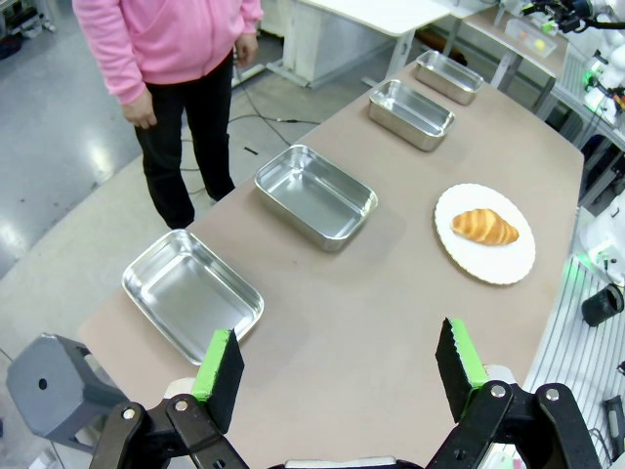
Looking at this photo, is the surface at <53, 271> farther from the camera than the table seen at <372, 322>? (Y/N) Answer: Y
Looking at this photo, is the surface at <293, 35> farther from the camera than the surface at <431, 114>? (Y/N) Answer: Y
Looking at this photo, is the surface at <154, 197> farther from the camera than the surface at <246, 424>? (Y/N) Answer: Y
